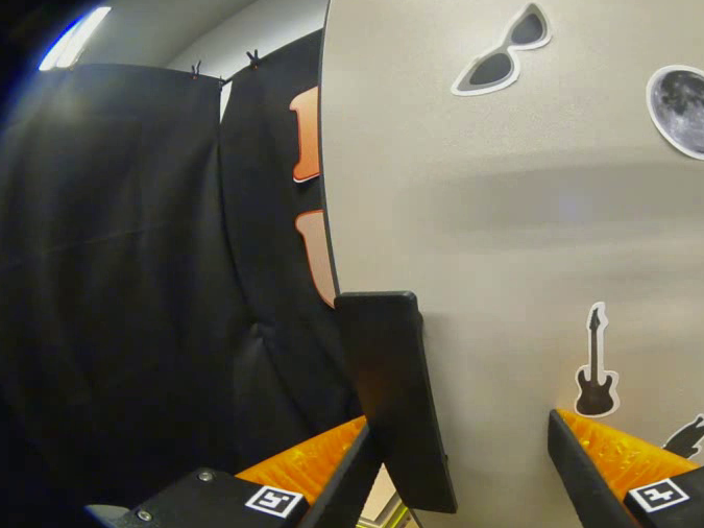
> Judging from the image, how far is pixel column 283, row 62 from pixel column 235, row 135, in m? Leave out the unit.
0.320
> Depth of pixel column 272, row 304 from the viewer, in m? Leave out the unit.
1.022
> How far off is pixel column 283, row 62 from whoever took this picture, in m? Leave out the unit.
0.964
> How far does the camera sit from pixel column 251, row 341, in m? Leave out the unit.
1.036
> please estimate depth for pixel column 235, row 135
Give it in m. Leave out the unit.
1.055
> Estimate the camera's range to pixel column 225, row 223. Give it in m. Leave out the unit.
1.074
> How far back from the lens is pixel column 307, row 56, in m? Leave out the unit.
0.909
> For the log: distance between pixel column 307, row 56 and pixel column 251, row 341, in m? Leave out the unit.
1.027
